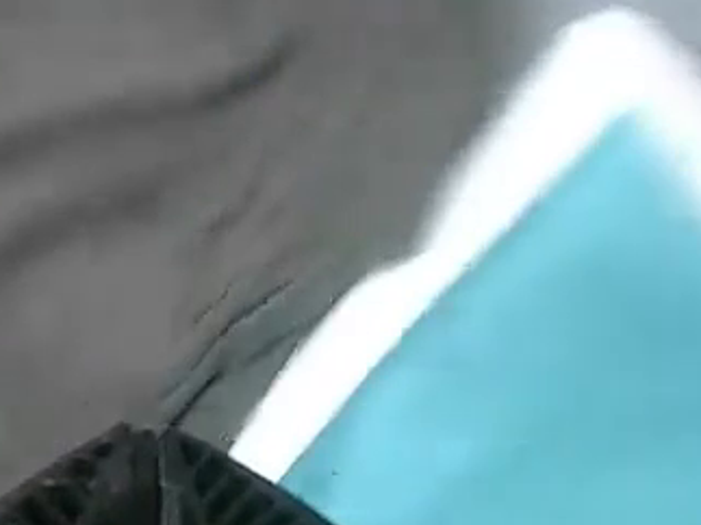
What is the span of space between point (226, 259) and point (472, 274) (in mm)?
55

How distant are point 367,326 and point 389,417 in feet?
0.07

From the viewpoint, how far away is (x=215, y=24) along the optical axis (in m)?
0.21

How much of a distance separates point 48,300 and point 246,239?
4.7 cm

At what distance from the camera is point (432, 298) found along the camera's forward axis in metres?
0.21

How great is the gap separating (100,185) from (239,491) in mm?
111

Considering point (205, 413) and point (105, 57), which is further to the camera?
point (205, 413)

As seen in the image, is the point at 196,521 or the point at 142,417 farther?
the point at 142,417

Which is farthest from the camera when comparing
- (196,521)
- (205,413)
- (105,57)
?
(205,413)

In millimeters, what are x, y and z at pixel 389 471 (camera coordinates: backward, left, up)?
(-211, -8, -45)

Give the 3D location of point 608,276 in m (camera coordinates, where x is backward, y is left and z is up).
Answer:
(-0.212, -0.052, -0.003)

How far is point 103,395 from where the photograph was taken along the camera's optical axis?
0.747ft

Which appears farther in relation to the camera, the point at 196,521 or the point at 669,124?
the point at 669,124

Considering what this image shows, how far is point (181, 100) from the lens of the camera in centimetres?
21.2

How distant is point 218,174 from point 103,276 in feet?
0.12

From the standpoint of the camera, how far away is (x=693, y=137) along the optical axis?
0.747 feet

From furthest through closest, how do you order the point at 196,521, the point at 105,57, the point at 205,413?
the point at 205,413 → the point at 105,57 → the point at 196,521

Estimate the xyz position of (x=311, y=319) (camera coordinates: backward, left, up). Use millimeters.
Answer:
(-233, 9, -14)

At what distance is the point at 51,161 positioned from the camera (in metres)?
0.21

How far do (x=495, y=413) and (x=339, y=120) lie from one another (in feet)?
0.23

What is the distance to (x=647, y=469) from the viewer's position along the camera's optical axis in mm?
224

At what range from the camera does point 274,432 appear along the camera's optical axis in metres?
0.22

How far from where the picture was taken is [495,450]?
21.5 centimetres
